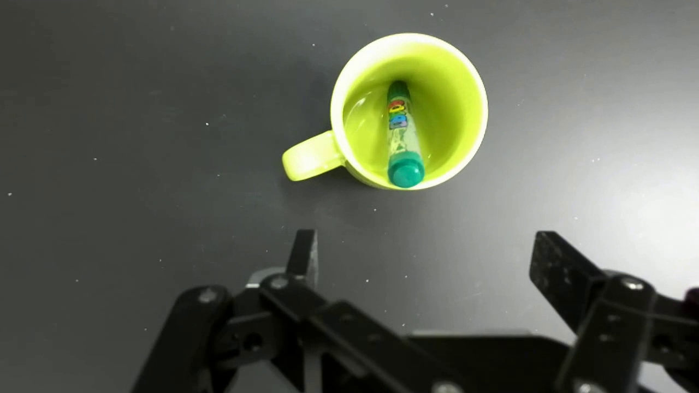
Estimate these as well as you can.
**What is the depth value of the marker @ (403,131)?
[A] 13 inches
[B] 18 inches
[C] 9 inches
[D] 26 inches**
[C]

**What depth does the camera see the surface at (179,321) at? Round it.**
4 inches

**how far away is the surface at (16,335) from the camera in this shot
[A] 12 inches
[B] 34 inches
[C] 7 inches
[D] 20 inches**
[A]

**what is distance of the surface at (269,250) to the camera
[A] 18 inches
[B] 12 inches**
[B]

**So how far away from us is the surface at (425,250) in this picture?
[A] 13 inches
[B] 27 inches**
[A]

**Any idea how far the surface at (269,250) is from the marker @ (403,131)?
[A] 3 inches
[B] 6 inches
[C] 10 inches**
[B]

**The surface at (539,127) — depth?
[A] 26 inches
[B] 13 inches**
[B]

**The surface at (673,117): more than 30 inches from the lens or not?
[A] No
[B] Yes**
[A]

